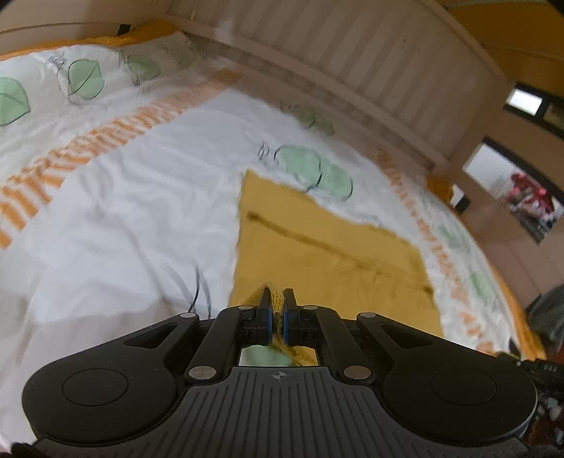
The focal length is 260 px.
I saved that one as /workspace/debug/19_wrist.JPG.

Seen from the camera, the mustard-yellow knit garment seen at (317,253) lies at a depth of 0.40 m.
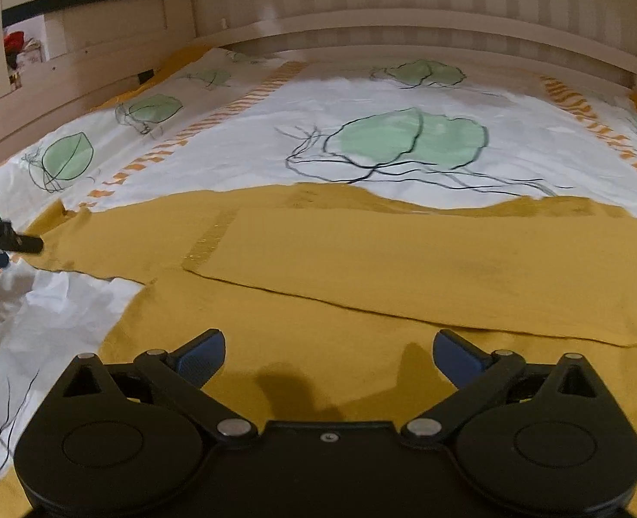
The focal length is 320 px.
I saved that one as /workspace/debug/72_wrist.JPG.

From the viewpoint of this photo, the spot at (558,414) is 0.05 m away.
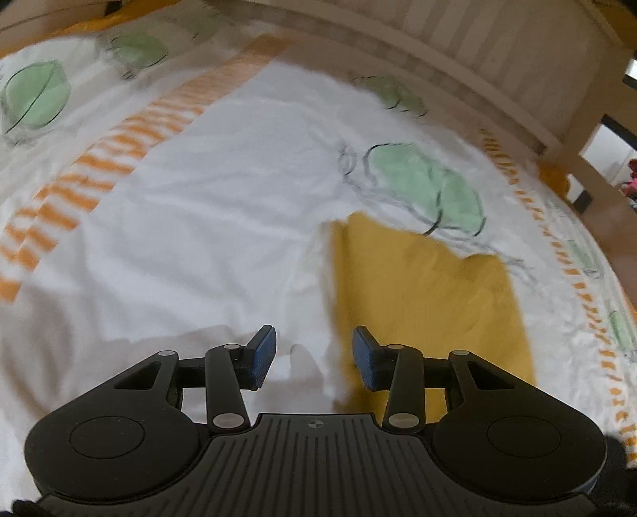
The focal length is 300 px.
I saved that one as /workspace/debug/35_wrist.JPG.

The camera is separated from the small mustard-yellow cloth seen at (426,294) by 0.28 m.
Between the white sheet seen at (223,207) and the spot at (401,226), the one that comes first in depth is the white sheet seen at (223,207).
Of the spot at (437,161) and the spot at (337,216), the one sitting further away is the spot at (437,161).
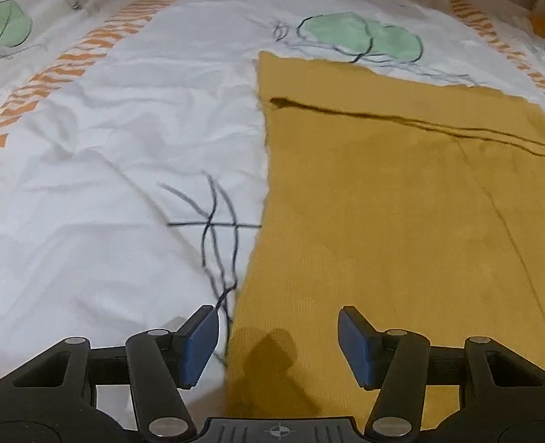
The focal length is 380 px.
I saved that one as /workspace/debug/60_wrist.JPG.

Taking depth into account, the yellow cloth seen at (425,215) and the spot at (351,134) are 0.12 m apart.
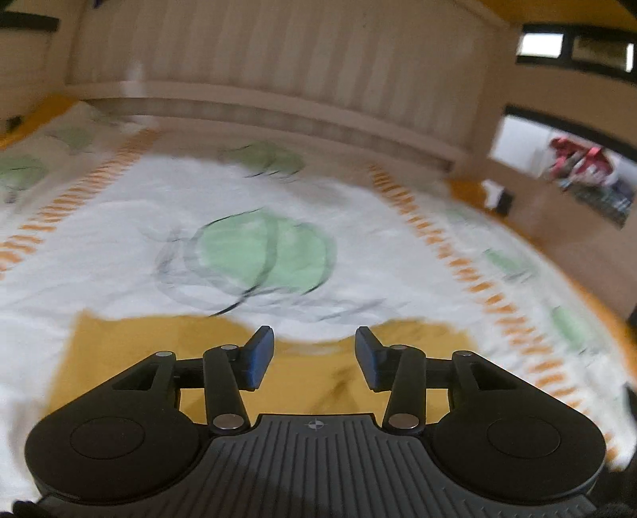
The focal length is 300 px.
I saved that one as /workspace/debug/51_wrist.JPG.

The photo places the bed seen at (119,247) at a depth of 0.38 m.
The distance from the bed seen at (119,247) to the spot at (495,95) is 1.54 m.
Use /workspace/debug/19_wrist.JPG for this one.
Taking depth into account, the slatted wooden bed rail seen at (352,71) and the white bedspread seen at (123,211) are 1.35 m apart.
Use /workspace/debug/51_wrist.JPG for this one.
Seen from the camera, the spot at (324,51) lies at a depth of 0.95 m.
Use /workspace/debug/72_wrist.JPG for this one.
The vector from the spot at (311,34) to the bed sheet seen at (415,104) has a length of 0.73 m.
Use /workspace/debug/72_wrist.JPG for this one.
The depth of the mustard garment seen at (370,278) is 0.20 m.
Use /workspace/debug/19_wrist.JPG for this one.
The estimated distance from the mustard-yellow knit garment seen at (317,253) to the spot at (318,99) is 1.15 m.
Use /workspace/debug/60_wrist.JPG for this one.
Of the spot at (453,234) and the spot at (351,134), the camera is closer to the spot at (453,234).
